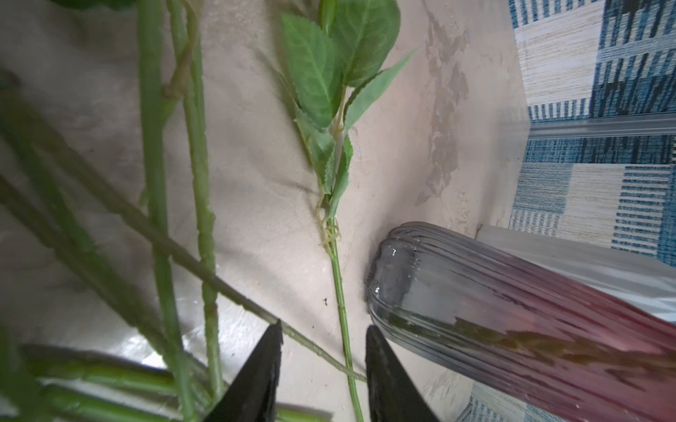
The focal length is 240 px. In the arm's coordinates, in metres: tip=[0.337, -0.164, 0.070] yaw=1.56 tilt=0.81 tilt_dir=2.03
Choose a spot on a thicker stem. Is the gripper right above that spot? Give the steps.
Thicker stem: pixel (151, 130)
Going straight down, the gripper lands at: (256, 292)
Gap right in the picture ≈ -0.043 m
Gap up in the picture ≈ 0.077 m
Picture right, in the arm's axes = (cos(yaw), sin(yaw)) = (cos(1.56), sin(1.56)) = (0.011, 1.000)
Picture up, in the arm's axes = (-sin(yaw), cos(yaw)) = (-1.000, 0.011)
Move = gap right × picture right + gap up × picture up = -0.043 × (0.011, 1.000) + 0.077 × (-1.000, 0.011) = (-0.077, -0.042) m
Goal = tip + move = (0.337, -0.164) + (-0.077, -0.042) = (0.260, -0.206) m
Length of the move = √((-0.077)² + (-0.042)²) = 0.088 m
Lined up (within 0.02 m)? 0.088 ≥ 0.02, so no
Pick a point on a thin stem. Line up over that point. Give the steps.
Thin stem: pixel (109, 192)
Going straight down, the gripper lands at: (256, 292)
Gap right in the picture ≈ -0.057 m
Gap up in the picture ≈ 0.055 m
Picture right, in the arm's axes = (cos(yaw), sin(yaw)) = (cos(1.56), sin(1.56)) = (0.011, 1.000)
Picture up, in the arm's axes = (-sin(yaw), cos(yaw)) = (-1.000, 0.011)
Move = gap right × picture right + gap up × picture up = -0.057 × (0.011, 1.000) + 0.055 × (-1.000, 0.011) = (-0.056, -0.056) m
Goal = tip + move = (0.337, -0.164) + (-0.056, -0.056) = (0.281, -0.220) m
Length of the move = √((-0.056)² + (-0.056)²) = 0.079 m
Already lined up (within 0.02 m)? 0.079 ≥ 0.02, so no
